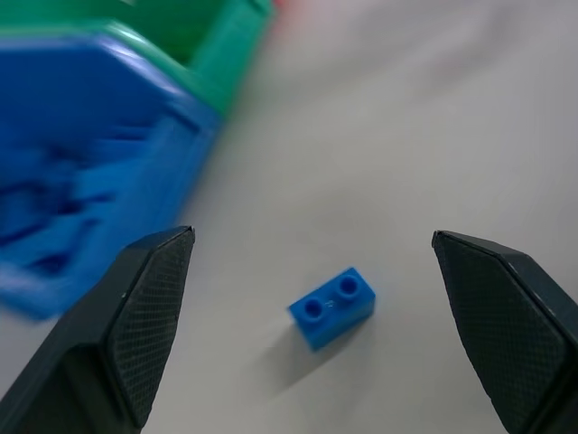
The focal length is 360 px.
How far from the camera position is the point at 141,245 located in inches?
3.10

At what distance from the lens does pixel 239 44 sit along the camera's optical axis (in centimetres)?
22.7

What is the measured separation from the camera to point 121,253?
7.4cm

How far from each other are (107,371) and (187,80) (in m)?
0.163

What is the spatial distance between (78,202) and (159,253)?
0.149 metres

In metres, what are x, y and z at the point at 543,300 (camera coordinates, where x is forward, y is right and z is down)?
(0.063, 0.046, 0.015)

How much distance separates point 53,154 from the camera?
0.747 feet

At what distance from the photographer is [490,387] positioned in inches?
2.90

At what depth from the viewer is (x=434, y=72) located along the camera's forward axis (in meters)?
0.225

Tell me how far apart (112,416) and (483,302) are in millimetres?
77

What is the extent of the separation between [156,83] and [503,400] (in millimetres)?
186

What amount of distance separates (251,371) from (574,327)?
0.111 metres

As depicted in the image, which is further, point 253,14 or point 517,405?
point 253,14

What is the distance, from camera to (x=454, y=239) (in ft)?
0.301

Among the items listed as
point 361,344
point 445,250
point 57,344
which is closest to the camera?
point 57,344

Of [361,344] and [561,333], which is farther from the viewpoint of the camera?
[361,344]

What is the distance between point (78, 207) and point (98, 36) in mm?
89

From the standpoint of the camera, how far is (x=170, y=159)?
174 mm

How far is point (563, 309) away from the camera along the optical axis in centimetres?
6.2

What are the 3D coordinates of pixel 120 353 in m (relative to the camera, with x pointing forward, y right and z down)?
(0.060, -0.029, 0.023)

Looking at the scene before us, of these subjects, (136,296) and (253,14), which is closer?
(136,296)

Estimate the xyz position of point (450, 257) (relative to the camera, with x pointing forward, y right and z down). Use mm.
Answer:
(93, 42, 10)

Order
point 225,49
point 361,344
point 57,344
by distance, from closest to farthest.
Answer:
1. point 57,344
2. point 361,344
3. point 225,49
